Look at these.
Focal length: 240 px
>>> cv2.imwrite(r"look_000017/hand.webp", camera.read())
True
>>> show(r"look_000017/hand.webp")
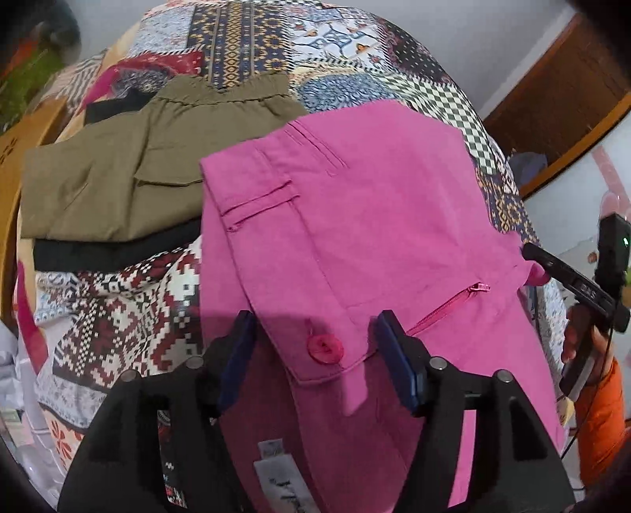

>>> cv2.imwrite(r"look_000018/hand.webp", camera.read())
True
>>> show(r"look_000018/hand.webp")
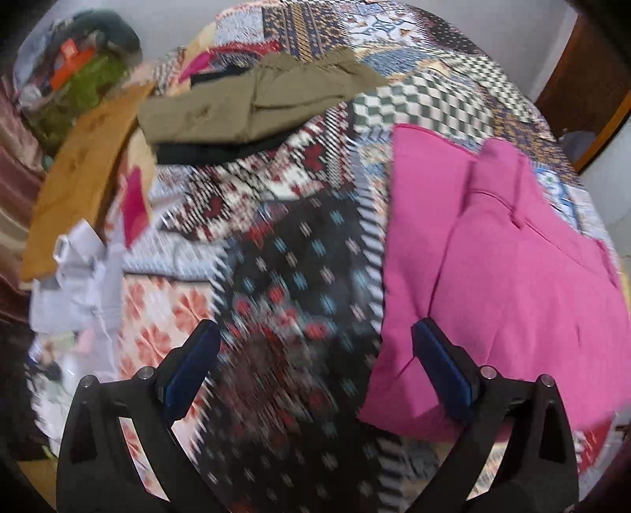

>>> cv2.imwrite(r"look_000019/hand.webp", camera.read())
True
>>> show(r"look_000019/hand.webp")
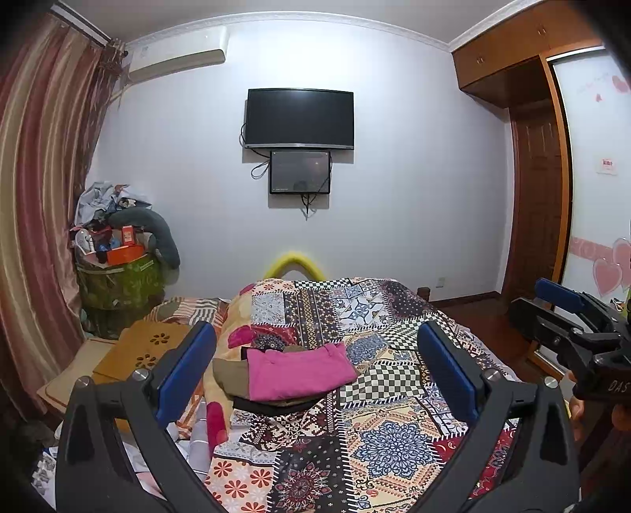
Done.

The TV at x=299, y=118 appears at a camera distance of 55.9in.
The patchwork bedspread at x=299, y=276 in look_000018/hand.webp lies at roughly 5.7in from the camera.
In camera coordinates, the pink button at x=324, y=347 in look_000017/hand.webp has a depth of 4.1in.
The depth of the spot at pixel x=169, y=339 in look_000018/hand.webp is 7.0in.
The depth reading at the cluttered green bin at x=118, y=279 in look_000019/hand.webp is 43.5in.
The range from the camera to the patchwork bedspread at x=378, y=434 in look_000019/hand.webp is 12.6in.
